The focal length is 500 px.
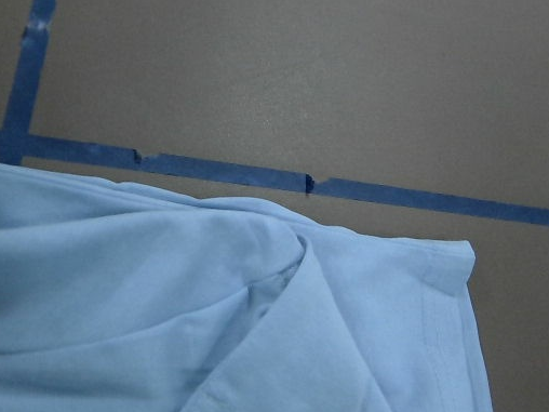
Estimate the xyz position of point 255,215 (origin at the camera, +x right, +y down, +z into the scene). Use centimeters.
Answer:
(-0.8, 0.4, 20.6)

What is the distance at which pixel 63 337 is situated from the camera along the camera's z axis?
172mm

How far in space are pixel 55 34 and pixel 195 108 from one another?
7.0cm

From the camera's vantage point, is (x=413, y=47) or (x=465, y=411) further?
(x=413, y=47)

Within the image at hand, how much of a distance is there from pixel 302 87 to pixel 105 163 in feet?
0.35

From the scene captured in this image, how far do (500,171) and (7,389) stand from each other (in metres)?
0.25

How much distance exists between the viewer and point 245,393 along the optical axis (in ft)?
0.59

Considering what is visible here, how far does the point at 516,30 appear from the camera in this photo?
12.95 inches

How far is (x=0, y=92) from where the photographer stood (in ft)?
0.67

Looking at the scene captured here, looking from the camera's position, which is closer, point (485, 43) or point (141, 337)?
point (141, 337)

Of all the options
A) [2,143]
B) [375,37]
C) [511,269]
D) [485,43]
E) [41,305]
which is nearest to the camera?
[41,305]

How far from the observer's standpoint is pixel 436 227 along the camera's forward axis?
244 millimetres

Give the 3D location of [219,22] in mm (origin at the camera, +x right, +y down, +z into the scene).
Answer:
(-28, -94, 255)

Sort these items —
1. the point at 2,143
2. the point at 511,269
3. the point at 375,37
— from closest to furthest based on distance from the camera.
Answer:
the point at 2,143, the point at 511,269, the point at 375,37

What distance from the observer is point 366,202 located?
23.7 centimetres

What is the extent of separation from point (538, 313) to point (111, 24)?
247 millimetres

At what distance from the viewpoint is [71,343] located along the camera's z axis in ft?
0.57

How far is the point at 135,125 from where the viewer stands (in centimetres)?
21.7

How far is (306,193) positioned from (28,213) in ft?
0.38

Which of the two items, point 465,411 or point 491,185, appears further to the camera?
point 491,185

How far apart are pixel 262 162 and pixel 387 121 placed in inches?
3.03

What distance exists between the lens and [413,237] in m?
0.24

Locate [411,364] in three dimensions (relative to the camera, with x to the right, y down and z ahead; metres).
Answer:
(0.057, 0.066, 0.209)
